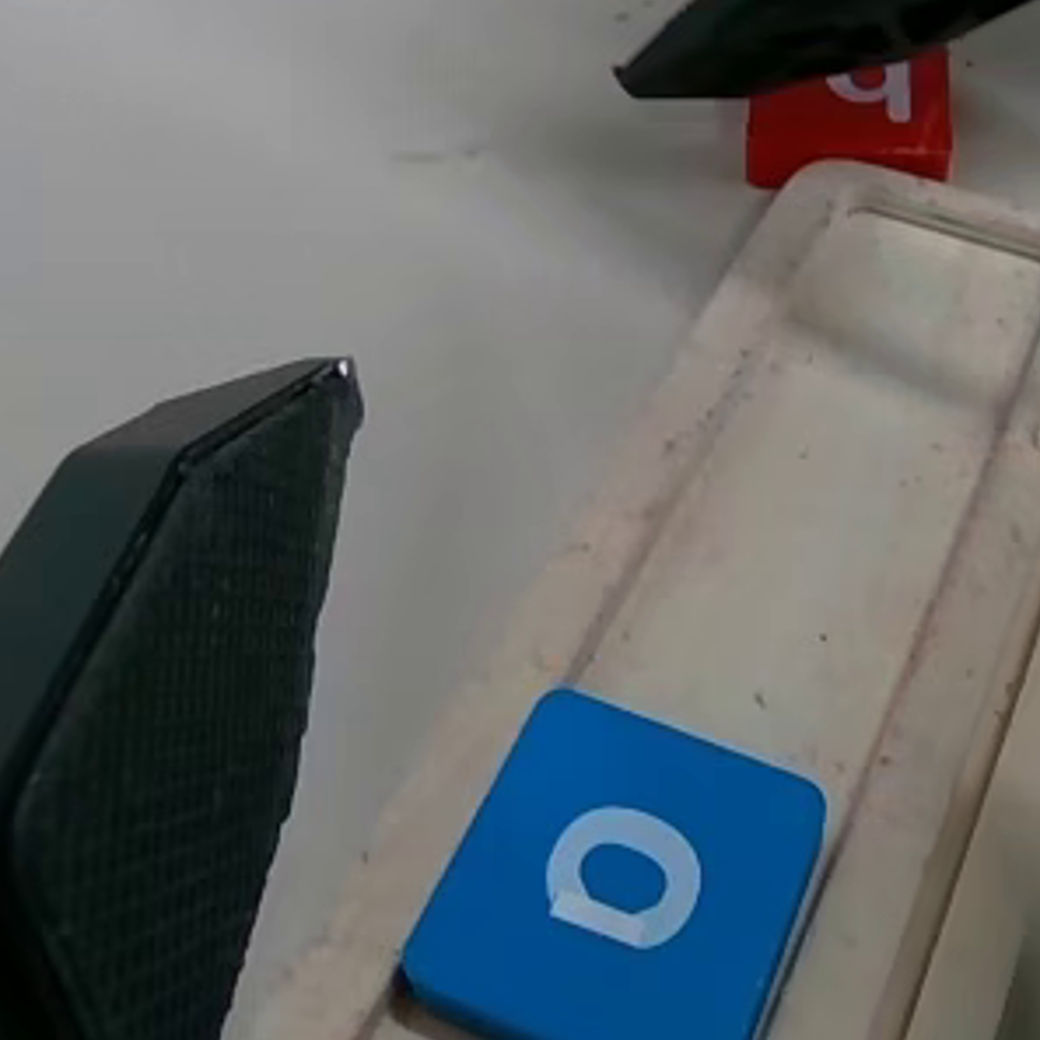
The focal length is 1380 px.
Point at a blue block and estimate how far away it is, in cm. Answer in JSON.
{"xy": [611, 915], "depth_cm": 12.1}
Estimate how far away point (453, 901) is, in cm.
12.2
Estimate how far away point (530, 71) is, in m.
0.227
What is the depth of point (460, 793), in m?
0.134
